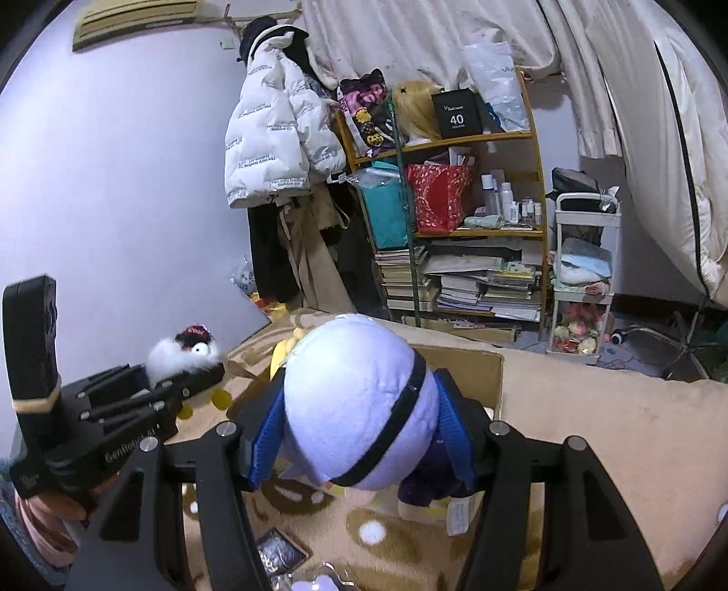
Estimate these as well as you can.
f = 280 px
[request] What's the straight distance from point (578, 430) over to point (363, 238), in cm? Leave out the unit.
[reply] 111.4
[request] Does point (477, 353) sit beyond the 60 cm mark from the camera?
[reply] no
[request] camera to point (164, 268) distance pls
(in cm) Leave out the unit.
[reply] 99.2
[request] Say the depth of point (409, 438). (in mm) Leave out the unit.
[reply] 84
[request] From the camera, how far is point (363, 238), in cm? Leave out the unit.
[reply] 122.5
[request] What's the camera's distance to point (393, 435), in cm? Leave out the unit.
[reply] 8.2
